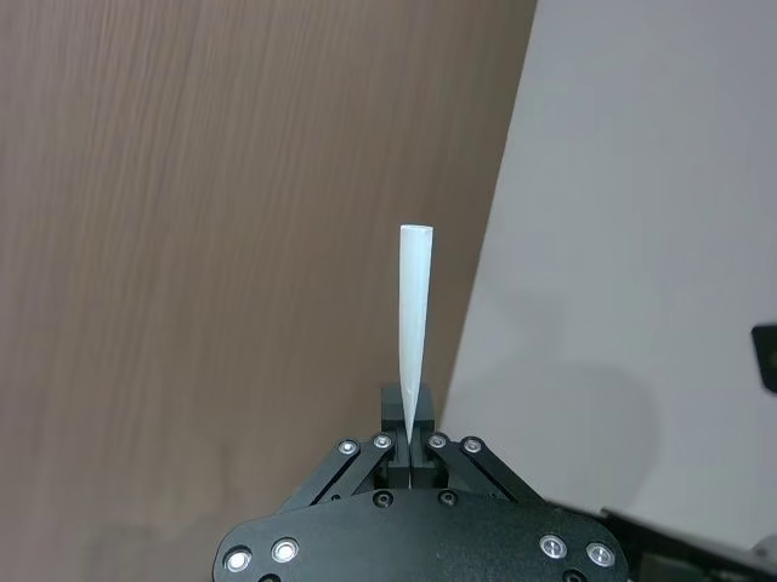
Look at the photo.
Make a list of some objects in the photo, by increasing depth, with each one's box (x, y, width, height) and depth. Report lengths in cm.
black plastic part: [214, 489, 414, 93], 11.0 cm
black plastic part: [752, 324, 25, 70], 26.0 cm

